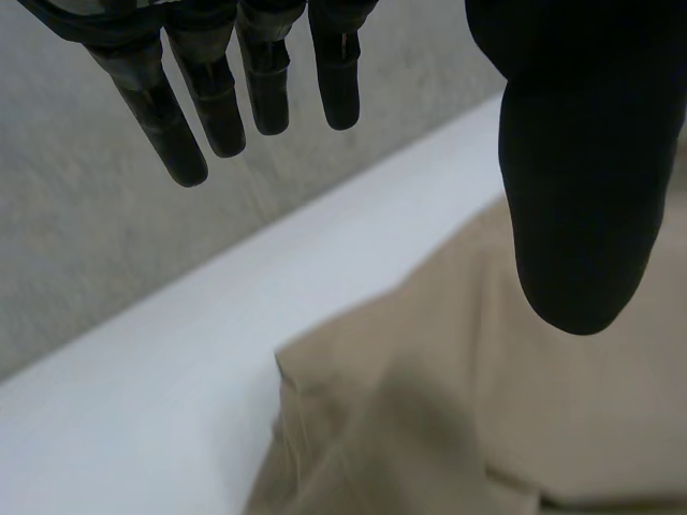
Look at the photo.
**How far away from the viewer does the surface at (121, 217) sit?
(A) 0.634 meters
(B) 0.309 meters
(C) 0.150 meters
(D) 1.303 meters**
A

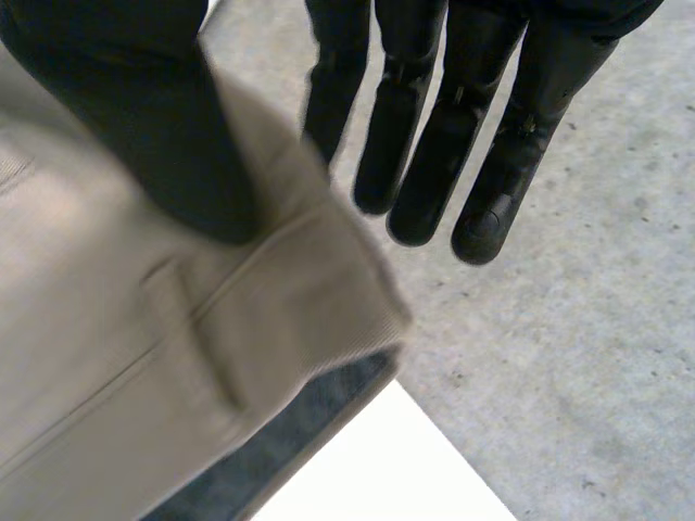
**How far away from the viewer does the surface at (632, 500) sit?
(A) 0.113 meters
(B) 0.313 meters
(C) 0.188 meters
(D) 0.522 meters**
D

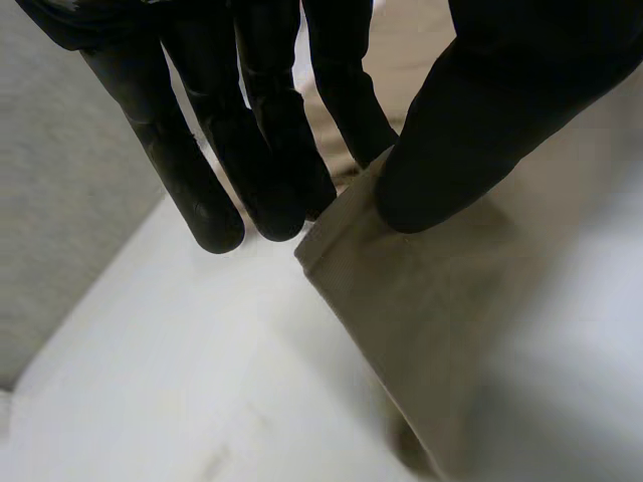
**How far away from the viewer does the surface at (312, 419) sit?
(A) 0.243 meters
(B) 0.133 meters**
A

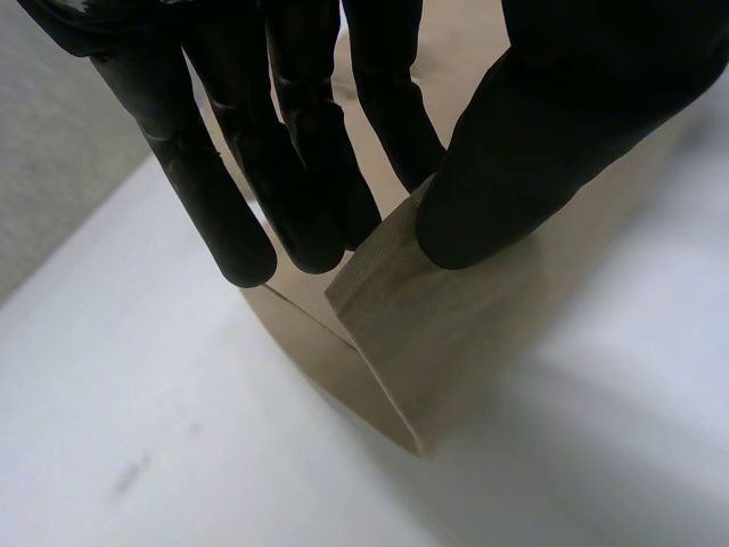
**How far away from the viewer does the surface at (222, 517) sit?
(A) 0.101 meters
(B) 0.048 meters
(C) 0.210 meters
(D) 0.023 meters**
C

